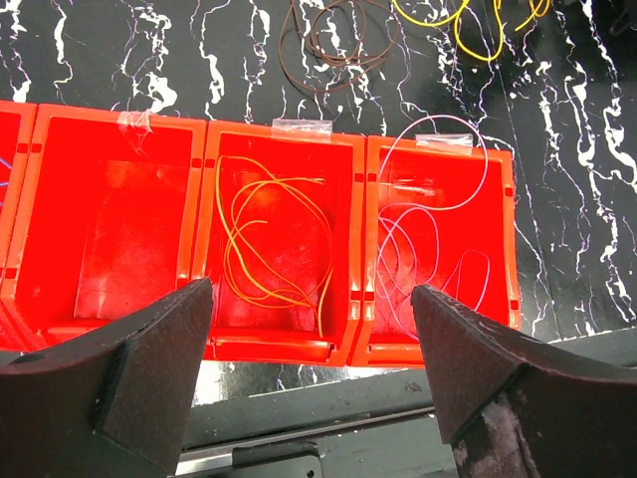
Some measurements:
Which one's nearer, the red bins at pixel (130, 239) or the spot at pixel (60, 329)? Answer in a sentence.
The spot at pixel (60, 329) is closer.

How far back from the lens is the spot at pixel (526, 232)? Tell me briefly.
Around 38.7 cm.

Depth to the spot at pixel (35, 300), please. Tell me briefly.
Roughly 27.4 cm.

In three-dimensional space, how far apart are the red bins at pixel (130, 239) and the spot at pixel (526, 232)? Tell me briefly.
Around 37.7 cm.

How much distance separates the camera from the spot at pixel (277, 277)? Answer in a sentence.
It's roughly 35.0 cm from the lens.

